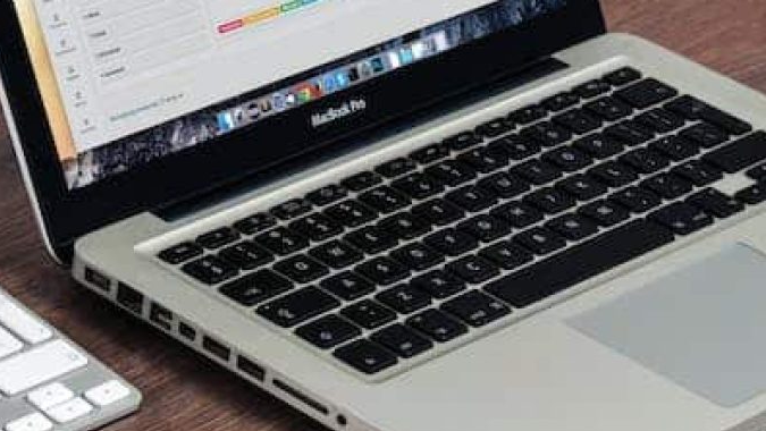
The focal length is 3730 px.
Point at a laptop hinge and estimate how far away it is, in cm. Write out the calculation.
Location: (362, 141)
Edge pixels: (158, 217), (565, 64)
Apparent size = sqrt((565 - 158)^2 + (217 - 64)^2) = 435 px
Real size ≈ 17.9 cm
Depth = focal length * real size / apparent size = 3730 * 17.9 / 435 = 153.5 cm
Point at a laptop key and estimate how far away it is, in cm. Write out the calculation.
Location: (580, 263)
Edge pixels: (496, 296), (666, 229)
Apparent size = sqrt((666 - 496)^2 + (296 - 229)^2) = 183 px
Real size ≈ 7.1 cm
Depth = focal length * real size / apparent size = 3730 * 7.1 / 183 = 144.7 cm
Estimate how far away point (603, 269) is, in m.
1.45
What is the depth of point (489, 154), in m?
1.52
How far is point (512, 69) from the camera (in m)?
1.58
